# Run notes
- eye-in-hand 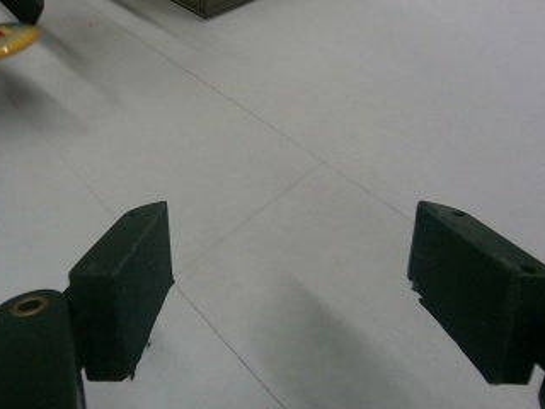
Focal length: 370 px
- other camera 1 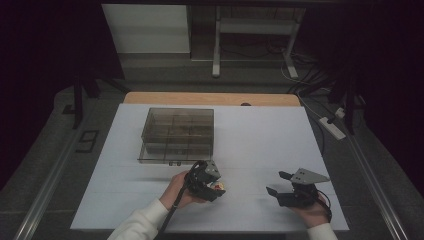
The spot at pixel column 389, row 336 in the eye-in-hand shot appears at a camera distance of 13.4 cm.
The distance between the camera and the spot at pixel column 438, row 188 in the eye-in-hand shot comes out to 17.9 cm.
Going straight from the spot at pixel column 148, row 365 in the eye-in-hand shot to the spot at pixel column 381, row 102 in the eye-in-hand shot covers 18.1 cm.
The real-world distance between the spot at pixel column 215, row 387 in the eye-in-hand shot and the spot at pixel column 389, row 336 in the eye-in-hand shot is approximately 6.3 cm.
